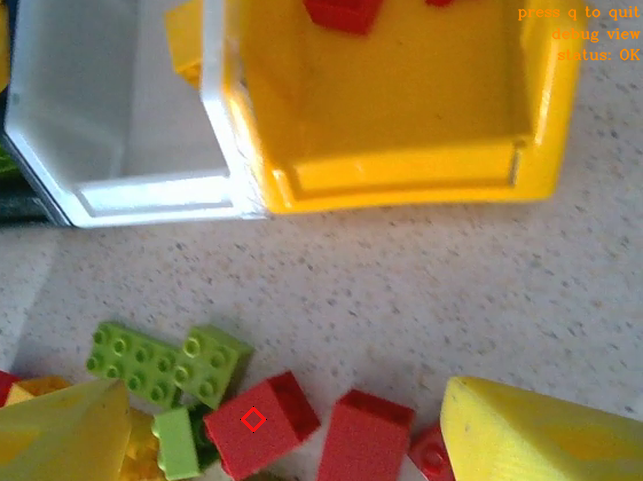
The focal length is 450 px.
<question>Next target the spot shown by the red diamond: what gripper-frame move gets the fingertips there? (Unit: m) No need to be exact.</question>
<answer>left 0.01 meters, down 0.09 meters, forward 0.08 meters</answer>
